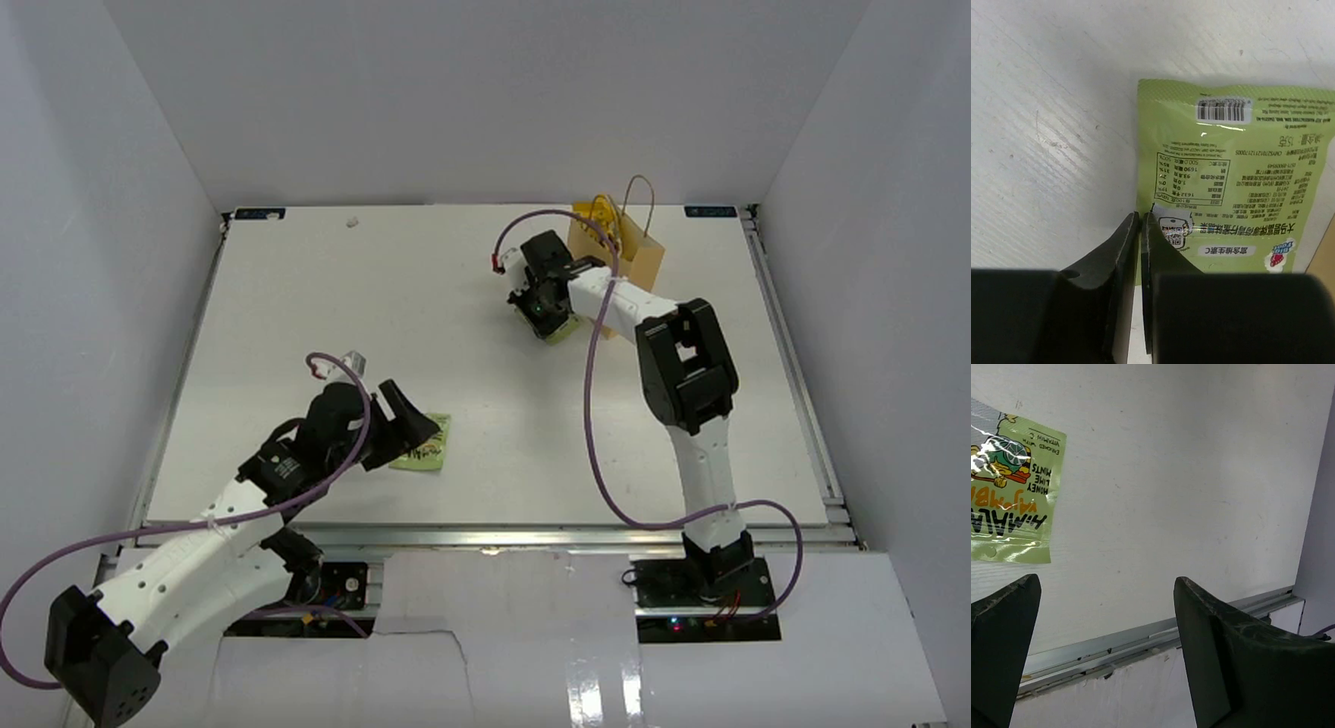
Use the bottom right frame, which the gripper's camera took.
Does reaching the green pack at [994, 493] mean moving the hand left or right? Left.
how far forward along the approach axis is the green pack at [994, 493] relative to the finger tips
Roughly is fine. About 0.08 m along the axis.
